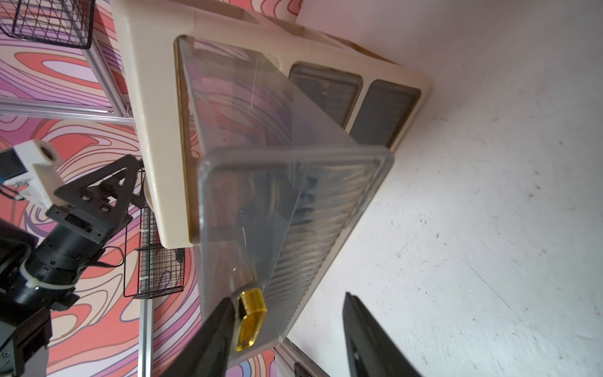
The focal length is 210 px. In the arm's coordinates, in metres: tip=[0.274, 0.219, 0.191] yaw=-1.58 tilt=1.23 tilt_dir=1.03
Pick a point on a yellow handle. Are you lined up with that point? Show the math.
Yellow handle: pixel (249, 322)
Spot straight below the gripper: (511, 261)
Error right in the picture ≈ -0.009 m
Error up in the picture ≈ -0.007 m
Picture right, in the arm's axes = (cos(yaw), sin(yaw)) = (cos(-1.58), sin(-1.58)) = (-0.009, -1.000)
Picture up, in the arm's axes = (-sin(yaw), cos(yaw)) = (1.000, -0.009)
Move = error right * picture right + error up * picture up = -0.009 * (-0.009, -1.000) + (-0.007) * (1.000, -0.009) = (-0.007, 0.009) m
Goal = tip + move = (0.274, 0.219) + (-0.007, 0.009) = (0.267, 0.228) m
Distance to move = sqrt((-0.007)^2 + 0.009^2) = 0.011 m
Lined up (within 0.02 m)? 0.011 < 0.02, so yes
